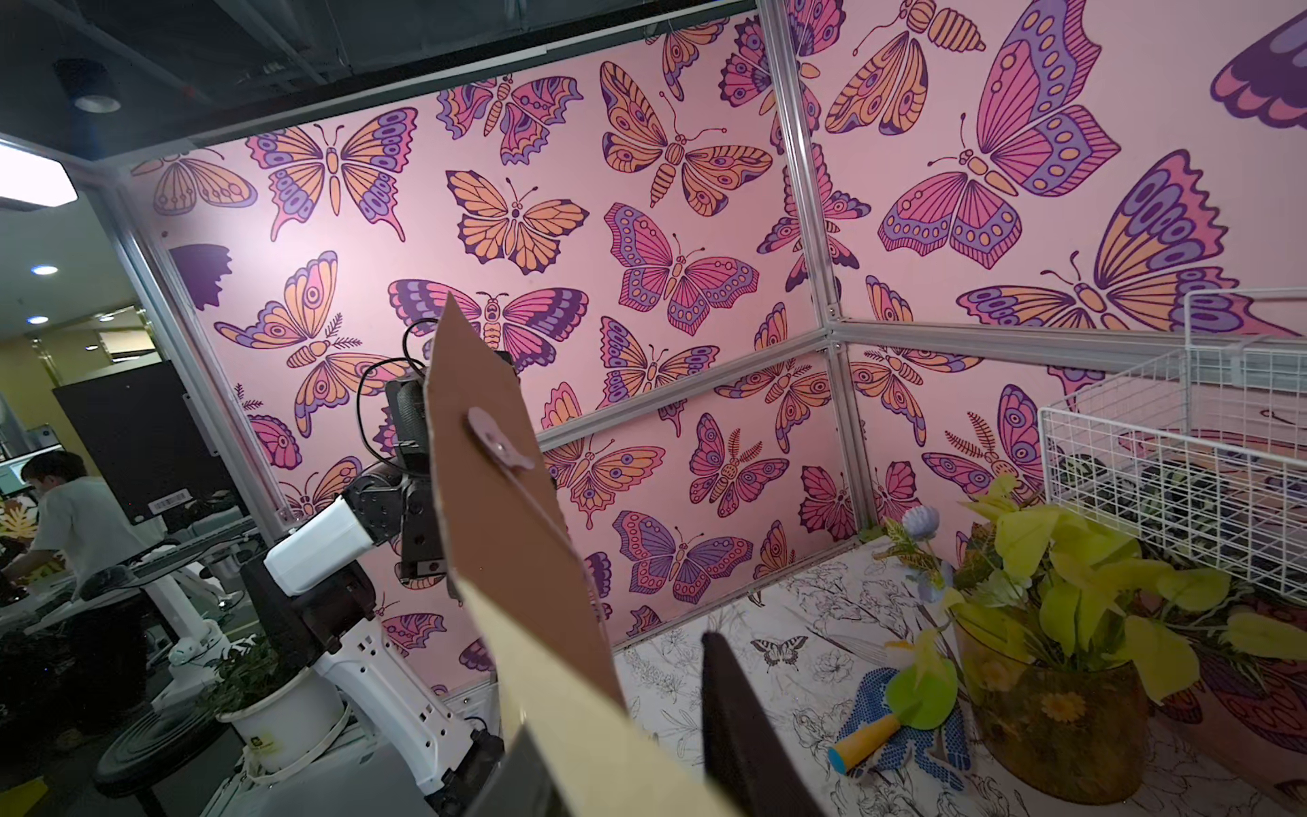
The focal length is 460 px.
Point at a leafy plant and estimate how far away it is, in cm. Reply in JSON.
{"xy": [252, 670], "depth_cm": 78.0}
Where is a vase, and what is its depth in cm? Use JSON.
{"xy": [1064, 724], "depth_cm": 43.9}
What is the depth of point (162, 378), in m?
0.770
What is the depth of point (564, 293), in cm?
80.0
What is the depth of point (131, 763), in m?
1.209
